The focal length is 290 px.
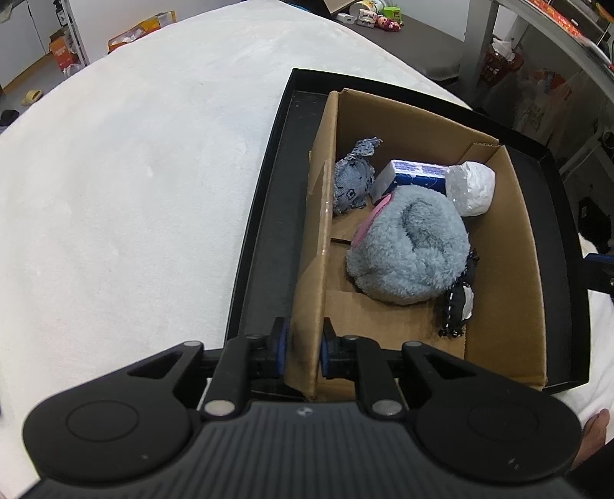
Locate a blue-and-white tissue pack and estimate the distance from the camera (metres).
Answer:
[414,174], 0.205 metres

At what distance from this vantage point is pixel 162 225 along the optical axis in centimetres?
23.4

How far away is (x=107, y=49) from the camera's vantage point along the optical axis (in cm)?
80.2

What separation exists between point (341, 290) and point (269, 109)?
22.9 centimetres

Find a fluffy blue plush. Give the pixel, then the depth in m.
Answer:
(410, 249), 0.177 m

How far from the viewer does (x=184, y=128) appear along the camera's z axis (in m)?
0.285

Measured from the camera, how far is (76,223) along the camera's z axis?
226 millimetres

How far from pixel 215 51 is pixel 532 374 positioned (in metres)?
0.557

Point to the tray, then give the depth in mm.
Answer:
[268, 215], 246 mm

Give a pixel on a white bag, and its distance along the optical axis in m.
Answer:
(472,188), 0.182 m

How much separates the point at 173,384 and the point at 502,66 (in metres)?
0.722

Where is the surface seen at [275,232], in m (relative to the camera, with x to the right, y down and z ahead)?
(-0.023, -0.020, 0.240)

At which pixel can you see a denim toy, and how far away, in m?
[353,178], 0.214 m

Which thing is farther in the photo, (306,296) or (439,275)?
(439,275)

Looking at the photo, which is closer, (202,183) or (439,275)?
(439,275)

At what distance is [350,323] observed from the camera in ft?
0.677

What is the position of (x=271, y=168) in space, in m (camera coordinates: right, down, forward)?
(-0.029, -0.083, 0.262)

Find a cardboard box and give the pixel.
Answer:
(502,245)

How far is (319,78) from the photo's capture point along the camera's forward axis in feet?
0.994

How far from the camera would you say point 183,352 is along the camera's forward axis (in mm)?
86

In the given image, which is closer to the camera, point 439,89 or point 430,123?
point 430,123

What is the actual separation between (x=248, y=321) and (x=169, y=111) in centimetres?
27.8

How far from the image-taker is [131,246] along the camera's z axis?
0.222 metres
